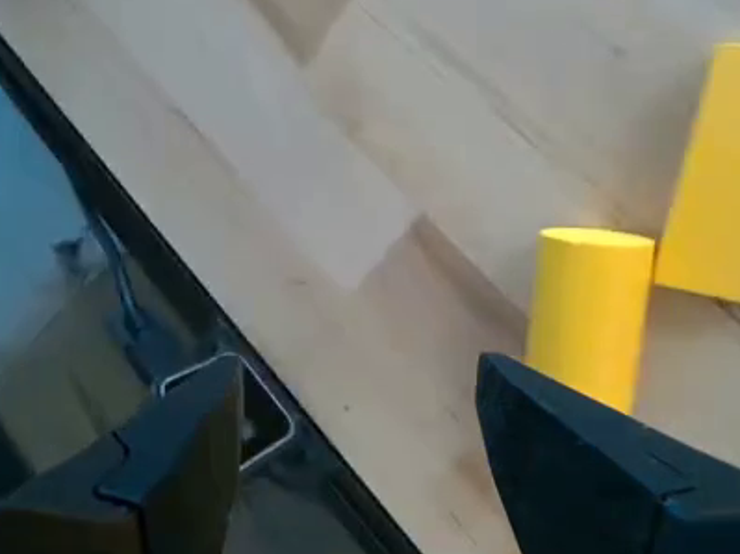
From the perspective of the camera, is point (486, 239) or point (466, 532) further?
point (466, 532)

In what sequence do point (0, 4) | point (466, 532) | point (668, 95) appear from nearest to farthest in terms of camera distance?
point (668, 95) < point (466, 532) < point (0, 4)

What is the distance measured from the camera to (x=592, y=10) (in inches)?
6.89

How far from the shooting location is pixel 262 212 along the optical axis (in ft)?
0.782

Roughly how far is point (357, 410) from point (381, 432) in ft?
0.041

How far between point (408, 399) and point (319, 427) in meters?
0.043

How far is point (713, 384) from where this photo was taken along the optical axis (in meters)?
0.178

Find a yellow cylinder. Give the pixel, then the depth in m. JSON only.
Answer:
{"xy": [592, 312], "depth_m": 0.163}

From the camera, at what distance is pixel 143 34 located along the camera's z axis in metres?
0.252

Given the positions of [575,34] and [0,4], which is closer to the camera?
[575,34]

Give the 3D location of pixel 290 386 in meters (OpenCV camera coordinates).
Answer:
(-0.033, 0.045, 0.246)

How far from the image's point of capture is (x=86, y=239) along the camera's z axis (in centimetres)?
29.2

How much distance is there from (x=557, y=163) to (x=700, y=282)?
0.051 metres

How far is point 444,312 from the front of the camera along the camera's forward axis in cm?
21.0

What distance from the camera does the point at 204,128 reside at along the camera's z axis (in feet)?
0.803

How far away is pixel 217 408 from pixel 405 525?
6.76 inches

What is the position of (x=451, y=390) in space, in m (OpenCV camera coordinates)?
(0.028, 0.040, 0.214)

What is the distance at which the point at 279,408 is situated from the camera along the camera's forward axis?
0.771ft
